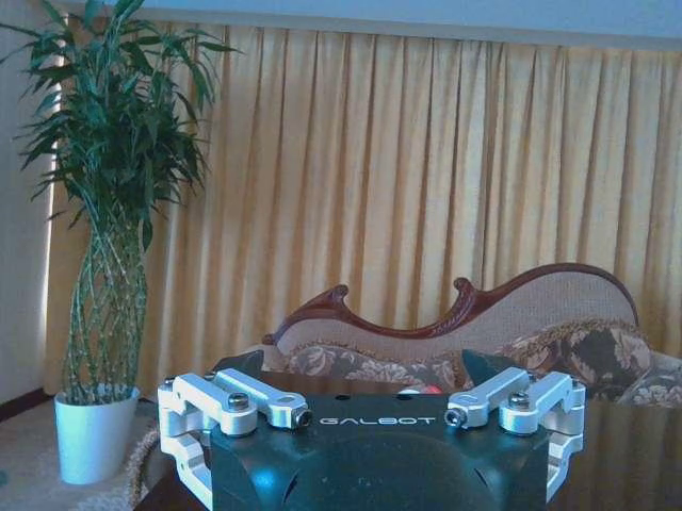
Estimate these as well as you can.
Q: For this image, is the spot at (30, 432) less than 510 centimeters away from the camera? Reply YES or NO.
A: YES
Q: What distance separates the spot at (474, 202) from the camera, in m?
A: I'd estimate 2.42 meters.
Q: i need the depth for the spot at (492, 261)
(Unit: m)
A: 2.48 meters.
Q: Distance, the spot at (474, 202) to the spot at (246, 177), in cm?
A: 135 centimeters
